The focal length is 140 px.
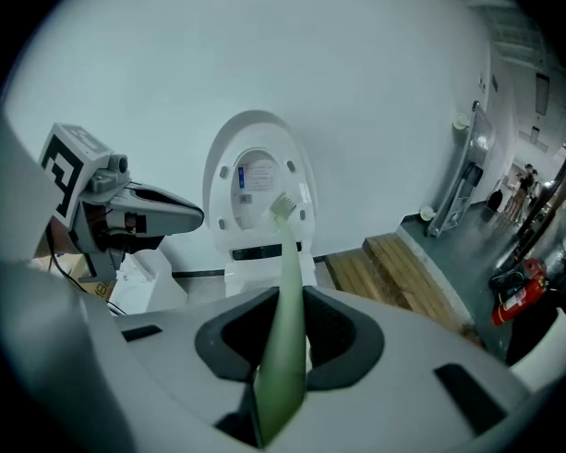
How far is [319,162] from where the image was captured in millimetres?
596

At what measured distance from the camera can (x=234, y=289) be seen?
1.910 ft

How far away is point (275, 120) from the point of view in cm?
40.6

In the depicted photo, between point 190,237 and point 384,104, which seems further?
point 190,237

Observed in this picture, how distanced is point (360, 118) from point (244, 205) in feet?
2.115

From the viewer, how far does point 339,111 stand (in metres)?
0.448

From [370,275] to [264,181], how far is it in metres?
0.993

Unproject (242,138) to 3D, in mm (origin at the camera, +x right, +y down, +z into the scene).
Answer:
(-143, -301, 421)

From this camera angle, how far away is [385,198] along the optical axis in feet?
2.624

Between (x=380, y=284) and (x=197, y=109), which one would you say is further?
(x=380, y=284)

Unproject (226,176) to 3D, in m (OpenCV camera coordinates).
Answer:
(-0.193, -0.170, 0.442)

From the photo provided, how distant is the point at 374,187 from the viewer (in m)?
0.729

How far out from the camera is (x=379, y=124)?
0.486 m

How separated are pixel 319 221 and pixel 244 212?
1.578ft

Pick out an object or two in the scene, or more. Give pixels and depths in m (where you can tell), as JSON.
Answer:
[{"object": "raised toilet lid", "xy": [260, 140], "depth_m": 0.427}, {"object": "toilet brush", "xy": [290, 263]}]

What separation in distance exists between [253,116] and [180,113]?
0.301 meters

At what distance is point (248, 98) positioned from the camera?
0.389m

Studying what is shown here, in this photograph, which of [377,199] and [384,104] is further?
[377,199]
